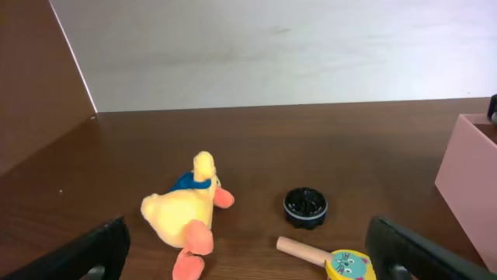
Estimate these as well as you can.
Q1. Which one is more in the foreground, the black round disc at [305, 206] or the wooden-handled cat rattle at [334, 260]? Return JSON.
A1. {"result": "wooden-handled cat rattle"}

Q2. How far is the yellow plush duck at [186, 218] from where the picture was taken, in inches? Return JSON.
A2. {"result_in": 10.5}

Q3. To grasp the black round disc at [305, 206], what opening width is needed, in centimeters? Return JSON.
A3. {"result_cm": 5.0}

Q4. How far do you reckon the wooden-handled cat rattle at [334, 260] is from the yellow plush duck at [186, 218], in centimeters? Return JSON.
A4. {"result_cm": 15.4}

